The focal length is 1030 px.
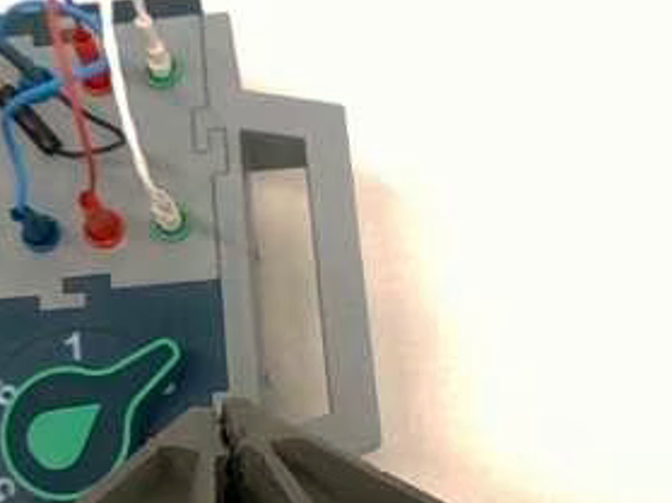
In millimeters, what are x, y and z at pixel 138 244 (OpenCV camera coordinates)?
(-67, -2, 339)

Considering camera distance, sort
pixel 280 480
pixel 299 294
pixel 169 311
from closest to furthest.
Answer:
pixel 280 480 < pixel 169 311 < pixel 299 294

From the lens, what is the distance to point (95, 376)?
0.307m

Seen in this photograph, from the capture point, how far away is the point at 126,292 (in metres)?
0.335

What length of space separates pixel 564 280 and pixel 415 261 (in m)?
0.059

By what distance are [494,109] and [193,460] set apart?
35.6 cm

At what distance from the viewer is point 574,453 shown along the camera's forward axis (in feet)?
1.348

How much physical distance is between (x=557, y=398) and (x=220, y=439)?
31.1 cm

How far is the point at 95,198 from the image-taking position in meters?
0.312

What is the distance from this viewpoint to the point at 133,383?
0.309 metres

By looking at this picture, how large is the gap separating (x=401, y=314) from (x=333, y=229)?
9.1cm

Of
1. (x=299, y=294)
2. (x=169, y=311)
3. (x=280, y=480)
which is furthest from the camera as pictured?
(x=299, y=294)

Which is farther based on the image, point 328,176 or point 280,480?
point 328,176

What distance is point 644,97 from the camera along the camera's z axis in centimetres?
45.0

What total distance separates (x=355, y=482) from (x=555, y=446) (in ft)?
1.045

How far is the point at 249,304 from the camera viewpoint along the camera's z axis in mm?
335

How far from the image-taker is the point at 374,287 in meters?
0.427

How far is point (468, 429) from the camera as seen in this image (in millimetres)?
412

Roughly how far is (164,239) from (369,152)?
13.0 cm

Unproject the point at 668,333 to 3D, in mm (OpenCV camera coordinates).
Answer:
(126, 32, 424)

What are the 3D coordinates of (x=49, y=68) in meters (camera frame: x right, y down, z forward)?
(-0.102, -0.065, 0.351)

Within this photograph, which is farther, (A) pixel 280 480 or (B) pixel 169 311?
(B) pixel 169 311

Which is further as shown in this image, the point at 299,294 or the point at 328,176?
the point at 299,294
